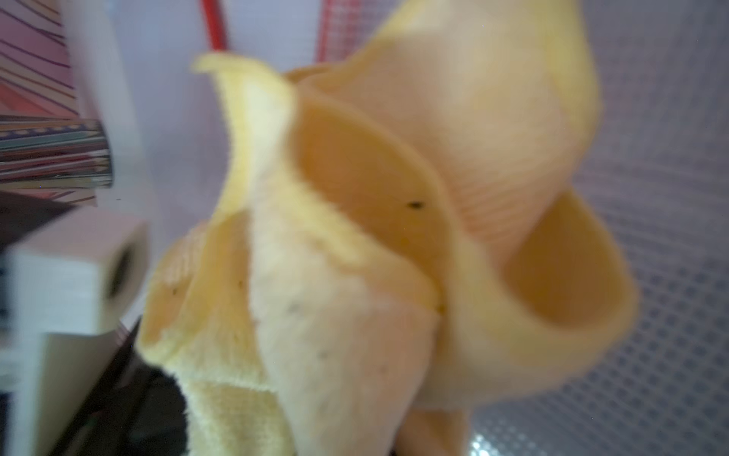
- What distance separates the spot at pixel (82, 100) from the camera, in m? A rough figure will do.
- Depth: 0.42 metres.
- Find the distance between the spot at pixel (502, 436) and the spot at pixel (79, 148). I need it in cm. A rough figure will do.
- It's about 48 centimetres.
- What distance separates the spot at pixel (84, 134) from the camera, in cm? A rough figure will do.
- The depth is 32 centimetres.
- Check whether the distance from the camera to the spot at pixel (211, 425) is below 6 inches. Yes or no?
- yes
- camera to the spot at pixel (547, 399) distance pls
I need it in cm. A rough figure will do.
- 8 centimetres.
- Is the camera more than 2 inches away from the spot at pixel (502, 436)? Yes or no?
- yes
